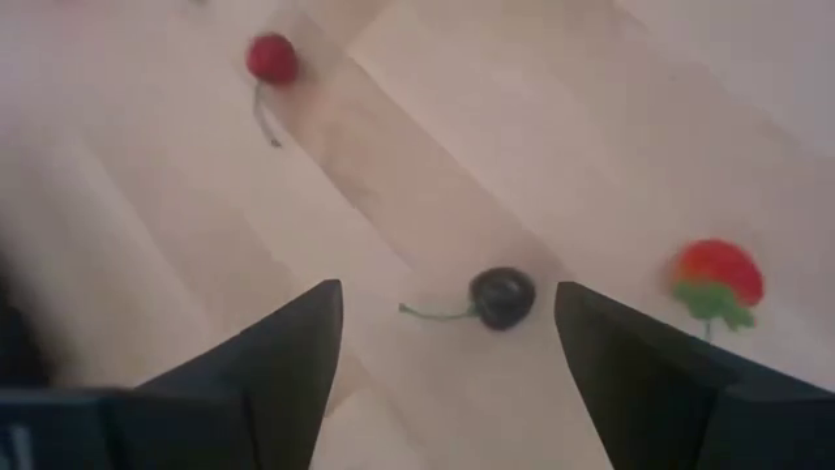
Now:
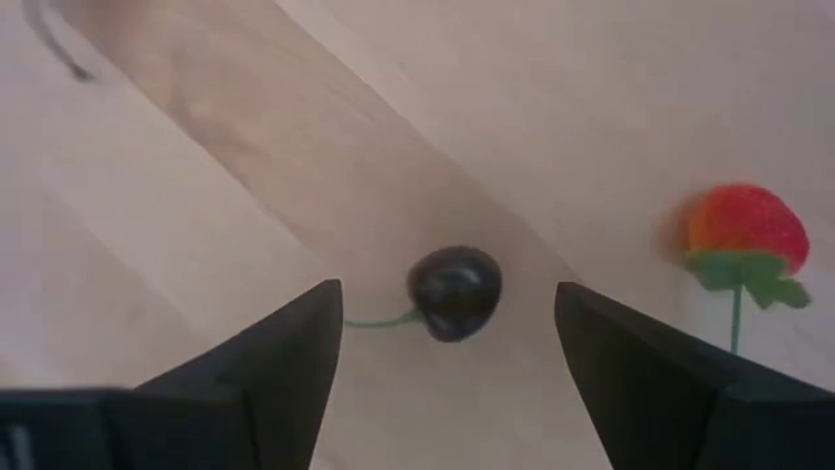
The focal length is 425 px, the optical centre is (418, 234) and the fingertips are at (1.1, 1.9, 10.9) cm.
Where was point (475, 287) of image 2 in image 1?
[515, 293]
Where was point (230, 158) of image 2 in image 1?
[357, 199]
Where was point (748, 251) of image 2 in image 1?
[720, 287]
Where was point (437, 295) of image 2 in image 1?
[489, 298]
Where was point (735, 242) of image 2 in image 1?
[710, 280]
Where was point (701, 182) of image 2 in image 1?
[688, 238]
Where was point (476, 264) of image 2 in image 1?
[518, 278]
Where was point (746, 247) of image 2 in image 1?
[719, 284]
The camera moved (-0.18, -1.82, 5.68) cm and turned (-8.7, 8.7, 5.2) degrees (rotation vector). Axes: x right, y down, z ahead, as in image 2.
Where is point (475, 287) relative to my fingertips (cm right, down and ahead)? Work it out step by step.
In image 1: (515, 293)
Lens distortion: small
With the camera's turn undone = (515, 293) rotated by (8.7, -8.7, -5.2) degrees = (450, 222)
Shift in y = 222 - 287 = -65 px
Pixels from centre = 222 - 234 = -12 px
Depth = (focal length * move down - pixels from centre * move ahead) / shift = (425 * (-1.82) - (-12) * 5.68) / (-65) = (-773.5 - (-68.16)) / (-65) = -705.34 / (-65) = 10.9 cm
Right of the camera = (x - centre x) * depth / focal length = (475 - 418) * 10.9 / 425 = 1.5 cm
Down from the camera = (y - centre y) * depth / focal length = (287 - 234) * 10.9 / 425 = 1.4 cm
Offset = (right, down, depth) - fingertips = (1.5, 1.4, 10.9) - (1.1, 1.9, 10.9) = (0.4, -0.5, 0.0) cm
Would closing now pinch that exact spot? yes
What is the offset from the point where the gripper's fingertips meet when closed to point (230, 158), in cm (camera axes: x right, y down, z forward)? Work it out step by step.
In image 1: (357, 199)
Lens distortion: small
With the camera's turn undone = (357, 199) rotated by (8.7, -8.7, -5.2) degrees = (281, 139)
Shift in x = 281 - 230 = 51 px
Pixels from centre = 281 - 418 = -137 px
Depth = (focal length * move right - pixels from centre * move ahead) / shift = (425 * (-0.18) - (-137) * 5.68) / 51 = (-76.5 - (-778.16)) / 51 = 701.66 / 51 = 13.8 cm
Right of the camera = (x - centre x) * depth / focal length = (230 - 418) * 13.8 / 425 = -6.1 cm
Down from the camera = (y - centre y) * depth / focal length = (158 - 234) * 13.8 / 425 = -2.5 cm
Offset = (right, down, depth) - fingertips = (-6.1, -2.5, 13.8) - (1.1, 1.9, 10.9) = (-7.2, -4.4, 2.9) cm
Would closing now pinch that exact spot? no
